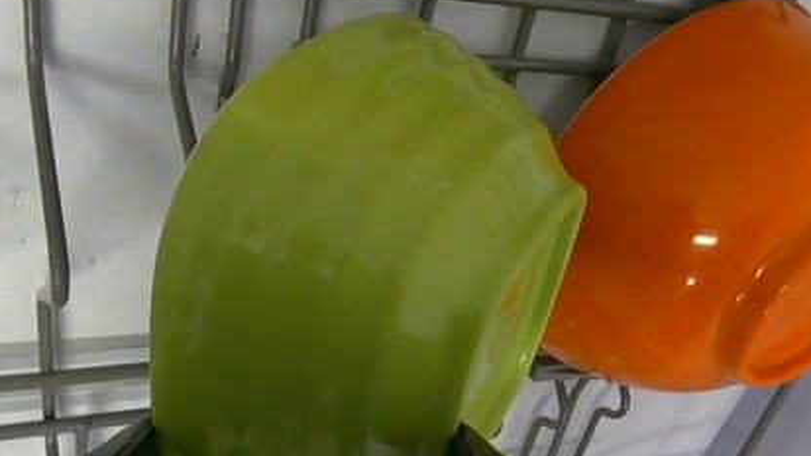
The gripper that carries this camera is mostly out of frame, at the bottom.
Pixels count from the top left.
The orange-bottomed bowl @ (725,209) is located 11 cm from the end effector's fingertips.
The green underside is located 4 cm from the end effector's fingertips.
